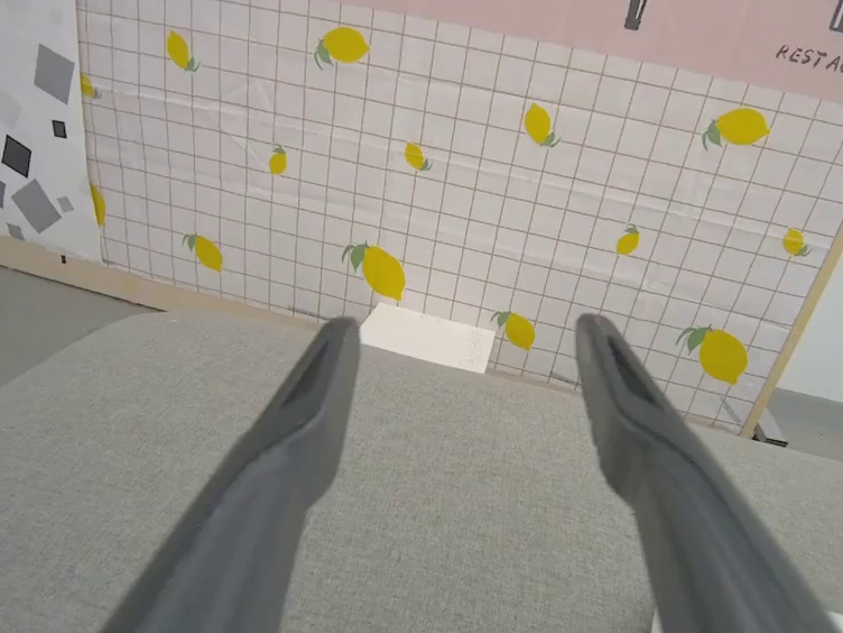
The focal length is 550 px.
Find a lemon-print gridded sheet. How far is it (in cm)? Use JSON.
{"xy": [498, 223], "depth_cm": 91.4}
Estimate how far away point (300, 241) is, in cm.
100.8
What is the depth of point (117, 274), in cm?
113.9
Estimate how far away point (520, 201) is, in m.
0.89
